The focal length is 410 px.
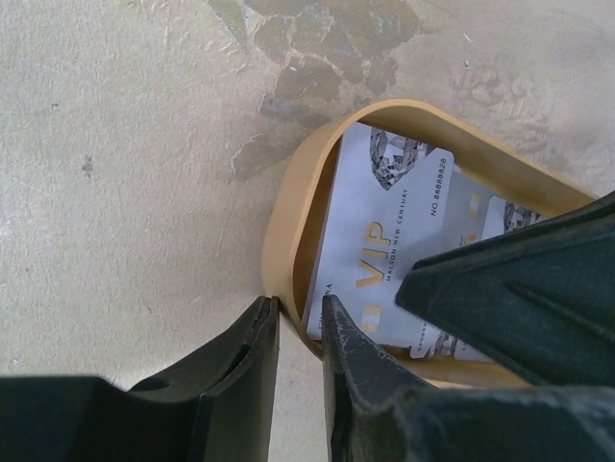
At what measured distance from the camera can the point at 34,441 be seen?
0.030m

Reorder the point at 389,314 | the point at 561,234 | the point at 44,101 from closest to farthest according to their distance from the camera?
the point at 561,234
the point at 44,101
the point at 389,314

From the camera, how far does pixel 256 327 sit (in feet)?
0.348

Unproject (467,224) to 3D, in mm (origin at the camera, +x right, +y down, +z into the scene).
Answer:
(71, -3, 181)

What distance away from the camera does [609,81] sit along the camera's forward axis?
250 mm

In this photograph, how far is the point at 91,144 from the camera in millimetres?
149

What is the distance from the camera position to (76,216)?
14.9 centimetres

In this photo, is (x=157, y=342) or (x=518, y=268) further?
(x=157, y=342)

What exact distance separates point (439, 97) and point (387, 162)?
0.211 feet

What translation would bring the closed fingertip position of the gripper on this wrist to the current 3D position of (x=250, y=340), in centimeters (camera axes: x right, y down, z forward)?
(-1.1, -0.1, -5.1)

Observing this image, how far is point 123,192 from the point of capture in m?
0.154

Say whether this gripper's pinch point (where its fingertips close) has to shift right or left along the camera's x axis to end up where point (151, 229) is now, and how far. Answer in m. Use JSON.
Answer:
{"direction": "left", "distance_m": 0.057}

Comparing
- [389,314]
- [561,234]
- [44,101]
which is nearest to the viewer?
[561,234]

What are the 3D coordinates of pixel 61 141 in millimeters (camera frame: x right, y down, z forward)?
(-86, -31, 146)

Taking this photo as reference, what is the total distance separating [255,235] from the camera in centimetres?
17.4

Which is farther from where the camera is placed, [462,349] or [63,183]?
[462,349]

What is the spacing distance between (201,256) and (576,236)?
0.130 metres

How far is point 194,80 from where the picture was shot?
160mm

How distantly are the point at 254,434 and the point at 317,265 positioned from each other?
77 mm

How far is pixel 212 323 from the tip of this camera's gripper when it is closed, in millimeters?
44

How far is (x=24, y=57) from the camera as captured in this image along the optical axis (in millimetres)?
140

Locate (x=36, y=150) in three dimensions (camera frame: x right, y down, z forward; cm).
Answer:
(-9.3, -2.7, 14.3)

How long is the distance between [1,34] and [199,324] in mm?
120

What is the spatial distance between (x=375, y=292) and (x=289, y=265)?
45 millimetres

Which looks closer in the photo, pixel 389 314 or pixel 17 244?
pixel 17 244

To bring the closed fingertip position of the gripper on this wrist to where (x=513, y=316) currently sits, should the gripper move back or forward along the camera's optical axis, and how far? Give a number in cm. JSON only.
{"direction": "back", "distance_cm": 2.6}

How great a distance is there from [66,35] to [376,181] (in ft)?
0.398
